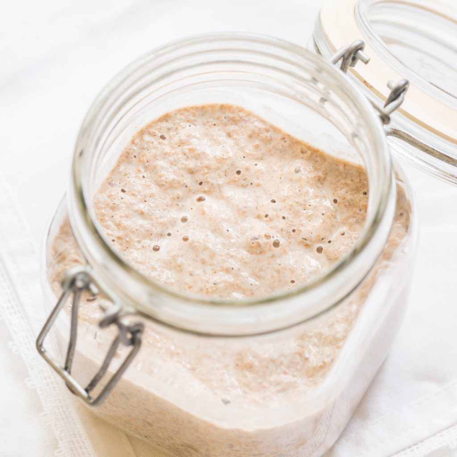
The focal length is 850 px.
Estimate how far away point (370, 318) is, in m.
0.284
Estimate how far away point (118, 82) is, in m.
0.270
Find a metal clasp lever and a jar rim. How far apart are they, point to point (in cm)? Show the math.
Metal clasp lever: pixel (110, 317), depth ≈ 24.0 cm
Jar rim: pixel (308, 288), depth ≈ 23.5 cm
Gap across the image ≈ 5.6 cm
Depth gap = 24.0 − 23.5 = 0.5 cm
Straight-line distance = √(gap across the image² + depth gap²) = √(5.6² + 0.5²) = 5.6 cm
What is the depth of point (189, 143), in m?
0.319
